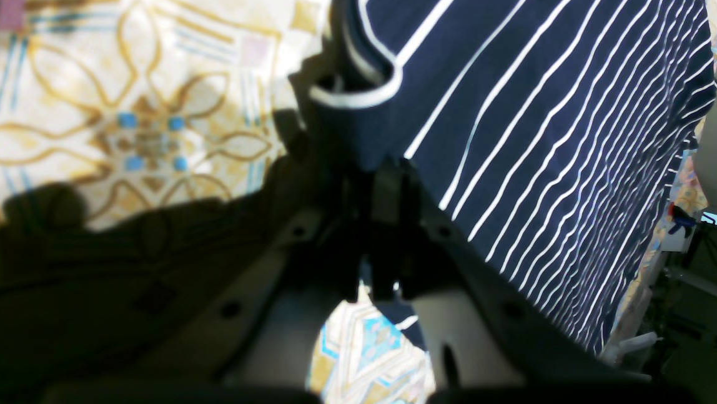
The surface at [94, 198] and the surface at [395, 338]: which is further from the camera?
The surface at [395, 338].

Camera-wise, the surface at [22, 168] or the surface at [484, 12], which is closer?
The surface at [22, 168].

Camera distance of the surface at [539, 30]? In cm, please.
14.4 centimeters.

I need to know which of the surface at [471, 64] and the surface at [416, 363] is farther from the camera.
The surface at [416, 363].

What is the true 3D distance from the surface at [484, 12] to the surface at [416, 363]? In cm, please.
16.3 centimeters.

